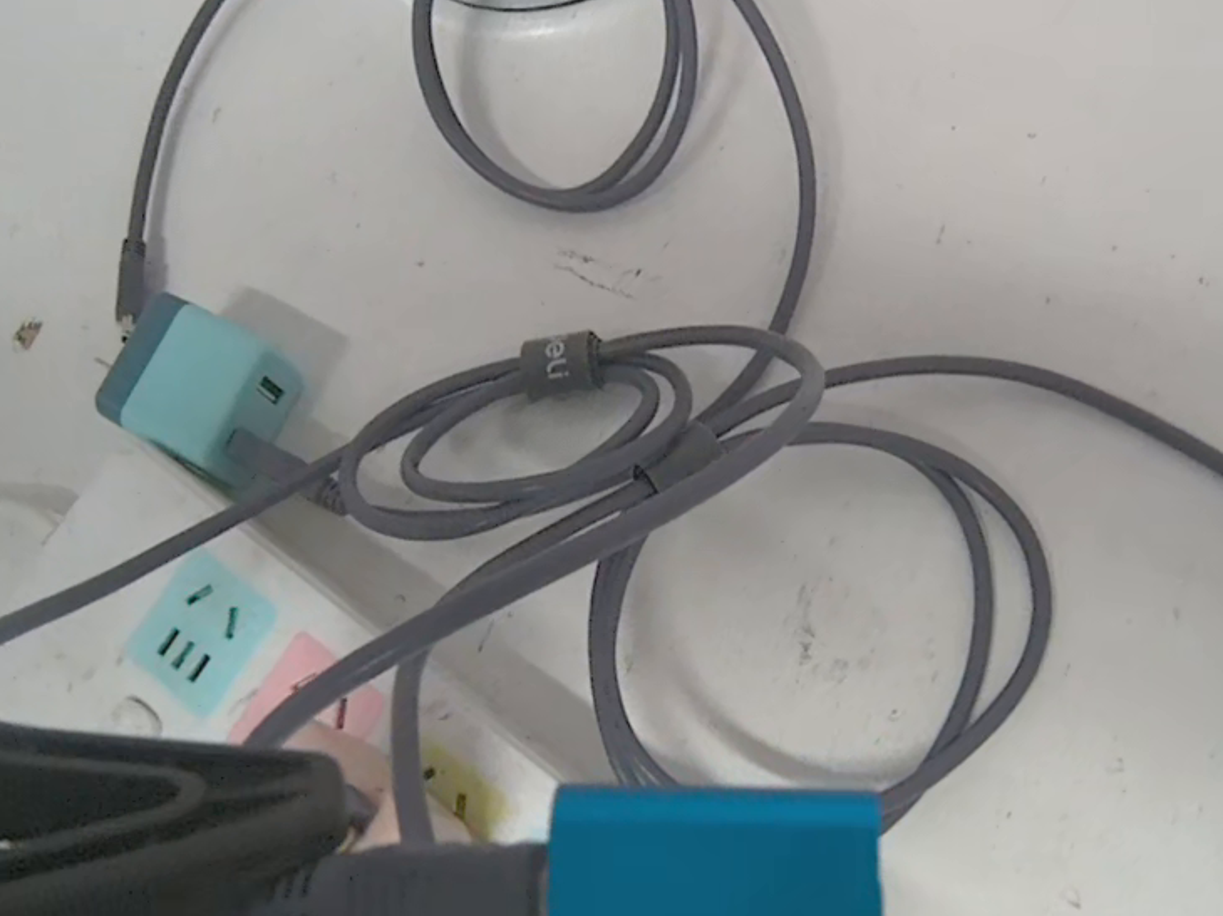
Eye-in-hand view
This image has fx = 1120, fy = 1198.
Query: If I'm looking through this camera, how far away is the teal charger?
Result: About 0.333 meters.
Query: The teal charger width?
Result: Best guess: 0.051 meters.
